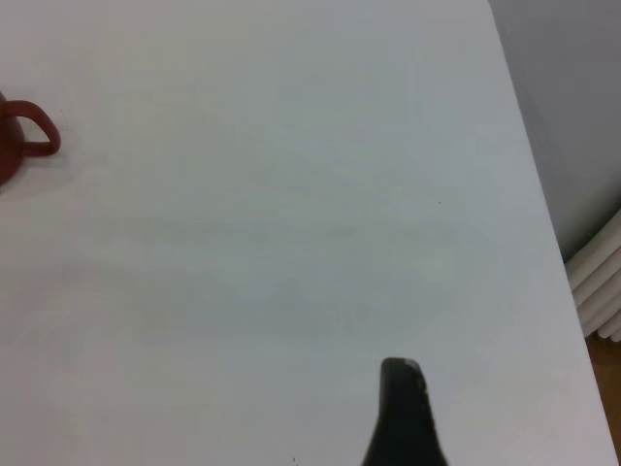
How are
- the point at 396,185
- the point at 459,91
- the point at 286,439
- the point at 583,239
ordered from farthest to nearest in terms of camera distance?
the point at 583,239
the point at 459,91
the point at 396,185
the point at 286,439

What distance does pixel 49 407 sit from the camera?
0.445 metres

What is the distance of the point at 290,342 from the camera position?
0.489 metres

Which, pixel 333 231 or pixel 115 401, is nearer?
pixel 115 401

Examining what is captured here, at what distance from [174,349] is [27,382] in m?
0.110

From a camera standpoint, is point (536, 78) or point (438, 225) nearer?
point (438, 225)

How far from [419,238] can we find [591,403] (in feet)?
0.645

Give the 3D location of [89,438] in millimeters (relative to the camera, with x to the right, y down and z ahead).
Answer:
(-158, 147, 436)

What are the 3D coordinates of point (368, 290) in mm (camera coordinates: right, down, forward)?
(56, 47, 520)

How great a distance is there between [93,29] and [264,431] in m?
0.472

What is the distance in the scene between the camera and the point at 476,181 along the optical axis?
0.595m

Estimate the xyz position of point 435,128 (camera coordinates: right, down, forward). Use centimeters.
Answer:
(13.7, -11.6, 62.6)

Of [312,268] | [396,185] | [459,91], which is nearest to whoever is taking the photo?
[312,268]

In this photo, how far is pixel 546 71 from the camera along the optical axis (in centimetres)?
93.1

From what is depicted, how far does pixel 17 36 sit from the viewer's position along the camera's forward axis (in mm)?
637

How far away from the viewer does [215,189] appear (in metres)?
0.561

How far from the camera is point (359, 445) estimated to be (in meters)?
0.452

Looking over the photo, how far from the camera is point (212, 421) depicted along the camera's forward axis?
1.478 feet

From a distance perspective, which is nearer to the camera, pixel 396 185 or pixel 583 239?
pixel 396 185

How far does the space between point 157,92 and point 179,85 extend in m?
0.025

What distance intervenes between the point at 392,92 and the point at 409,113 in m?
0.033

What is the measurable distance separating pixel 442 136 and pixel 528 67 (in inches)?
15.55

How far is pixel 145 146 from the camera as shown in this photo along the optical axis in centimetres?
57.9
